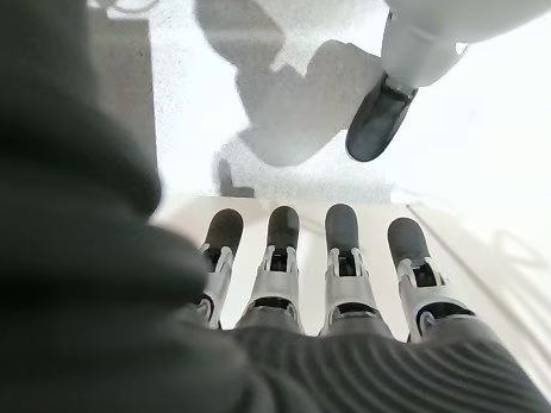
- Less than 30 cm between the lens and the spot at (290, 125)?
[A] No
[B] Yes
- A
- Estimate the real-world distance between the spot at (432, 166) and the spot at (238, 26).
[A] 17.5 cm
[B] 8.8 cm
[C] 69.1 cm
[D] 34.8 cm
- D
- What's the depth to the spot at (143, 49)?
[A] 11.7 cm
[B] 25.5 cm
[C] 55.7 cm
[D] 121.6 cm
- C
